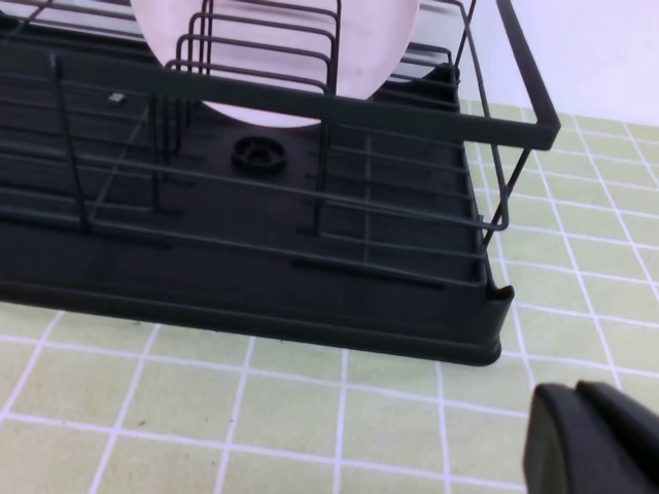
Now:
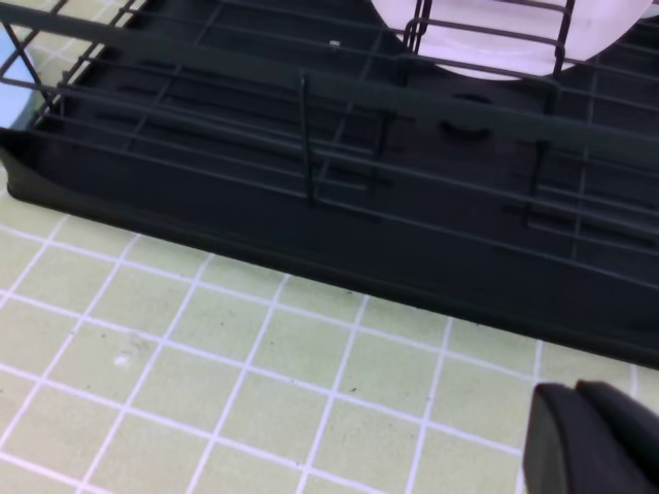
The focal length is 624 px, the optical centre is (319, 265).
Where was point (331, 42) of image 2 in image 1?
[113, 96]
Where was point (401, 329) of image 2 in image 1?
[197, 354]
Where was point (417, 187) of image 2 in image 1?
[209, 215]
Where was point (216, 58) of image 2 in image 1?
out of view
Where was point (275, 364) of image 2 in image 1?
[42, 407]
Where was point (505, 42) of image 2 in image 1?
hidden
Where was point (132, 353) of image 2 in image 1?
out of view
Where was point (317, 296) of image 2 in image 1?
[98, 330]
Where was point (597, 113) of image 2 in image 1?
[377, 150]
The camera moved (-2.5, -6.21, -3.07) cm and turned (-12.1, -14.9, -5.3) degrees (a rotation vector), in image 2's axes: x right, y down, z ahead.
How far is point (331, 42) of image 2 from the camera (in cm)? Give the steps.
In image 1: (113, 96)
Lens distortion: small
With the camera's turn undone = (113, 96) rotated by (12.1, 14.9, 5.3) degrees = (296, -56)
Parallax in y = -56 − 42 = -98 px
Pixels from centre = -56 − 265 = -321 px
Depth = (focal length × move down − pixels from centre × move ahead) ÷ parallax = (624 × (-6.21) − (-321) × (-3.07)) ÷ (-98) = (-3875.04 − 985.47) ÷ (-98) = -4860.51 ÷ (-98) = 49.6 cm
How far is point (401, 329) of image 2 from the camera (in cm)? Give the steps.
In image 1: (197, 354)
Lens distortion: small
With the camera's turn undone = (197, 354) rotated by (12.1, 14.9, 5.3) degrees = (360, 217)
Parallax in y = 217 − 329 = -112 px
Pixels from centre = 217 − 265 = -48 px
Depth = (focal length × move down − pixels from centre × move ahead) ÷ parallax = (624 × (-6.21) − (-48) × (-3.07)) ÷ (-112) = (-3875.04 − 147.36) ÷ (-112) = -4022.4 ÷ (-112) = 35.9 cm
